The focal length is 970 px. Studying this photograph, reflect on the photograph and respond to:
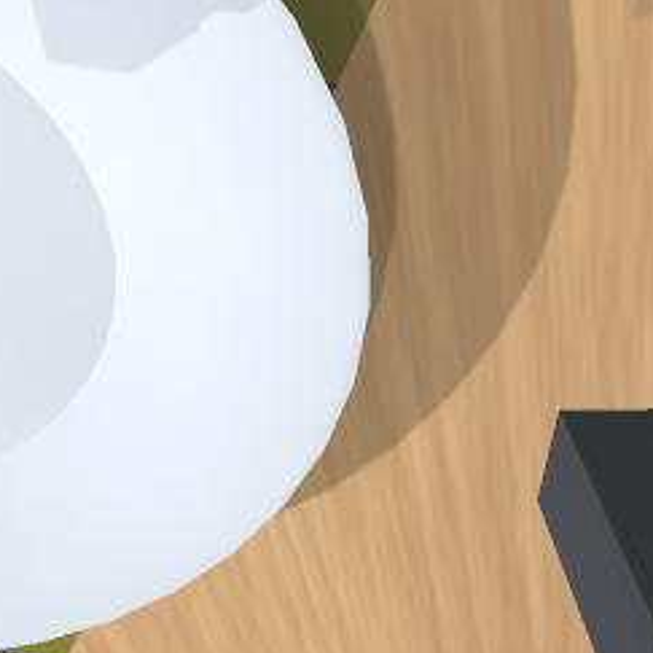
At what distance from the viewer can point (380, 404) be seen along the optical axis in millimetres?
236

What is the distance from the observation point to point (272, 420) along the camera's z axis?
211mm

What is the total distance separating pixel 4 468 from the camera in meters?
0.230

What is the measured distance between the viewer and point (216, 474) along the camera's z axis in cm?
22.2

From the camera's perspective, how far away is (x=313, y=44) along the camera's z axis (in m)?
0.174

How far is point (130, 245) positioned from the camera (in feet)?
0.628
